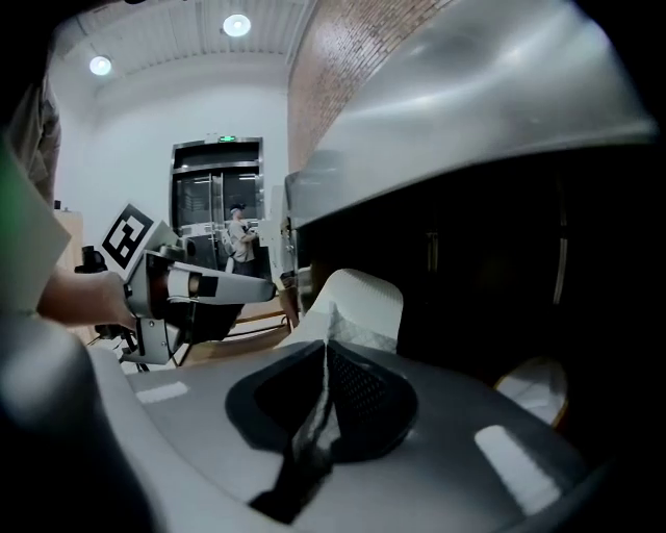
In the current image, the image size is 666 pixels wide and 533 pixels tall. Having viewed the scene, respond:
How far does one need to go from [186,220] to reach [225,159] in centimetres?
144.7

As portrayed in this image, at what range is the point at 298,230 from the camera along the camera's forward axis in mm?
263

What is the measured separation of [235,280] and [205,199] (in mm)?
3624

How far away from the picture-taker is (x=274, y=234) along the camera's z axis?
2.298m

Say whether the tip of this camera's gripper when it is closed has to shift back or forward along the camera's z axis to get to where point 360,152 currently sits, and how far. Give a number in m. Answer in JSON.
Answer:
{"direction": "back", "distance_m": 0.025}

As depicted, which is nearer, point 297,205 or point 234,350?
point 297,205

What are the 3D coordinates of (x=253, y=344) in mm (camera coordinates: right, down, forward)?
(-471, 494, 844)

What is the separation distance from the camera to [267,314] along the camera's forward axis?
0.691 meters

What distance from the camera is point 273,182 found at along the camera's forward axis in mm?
2901

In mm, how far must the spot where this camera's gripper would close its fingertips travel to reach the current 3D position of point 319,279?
201

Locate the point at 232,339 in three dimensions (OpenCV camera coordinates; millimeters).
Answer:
(-642, 503, 874)

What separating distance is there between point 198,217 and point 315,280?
3.541 metres

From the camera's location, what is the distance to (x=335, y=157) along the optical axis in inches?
4.29

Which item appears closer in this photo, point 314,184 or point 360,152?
point 360,152

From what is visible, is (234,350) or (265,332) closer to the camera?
(234,350)

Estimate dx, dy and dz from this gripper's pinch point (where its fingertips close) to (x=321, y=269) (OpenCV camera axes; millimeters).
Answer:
(-12, -42, 200)

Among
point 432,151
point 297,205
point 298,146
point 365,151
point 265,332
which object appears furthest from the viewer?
point 298,146

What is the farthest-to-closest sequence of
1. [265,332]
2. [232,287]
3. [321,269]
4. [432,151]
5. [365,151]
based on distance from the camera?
[265,332] → [321,269] → [232,287] → [365,151] → [432,151]

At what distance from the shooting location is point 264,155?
8.952ft

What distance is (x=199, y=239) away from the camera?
8.466 ft

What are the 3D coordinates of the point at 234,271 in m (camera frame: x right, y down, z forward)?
(-1.927, 0.158, 2.876)

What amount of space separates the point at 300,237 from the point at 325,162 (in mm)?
158

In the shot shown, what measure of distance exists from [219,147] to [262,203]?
159.5 centimetres

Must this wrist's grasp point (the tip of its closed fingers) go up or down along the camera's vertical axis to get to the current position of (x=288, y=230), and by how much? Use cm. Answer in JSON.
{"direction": "up", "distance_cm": 13.3}

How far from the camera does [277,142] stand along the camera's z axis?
2.775m

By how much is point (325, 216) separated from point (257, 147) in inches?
149.63

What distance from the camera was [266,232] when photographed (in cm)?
233.8
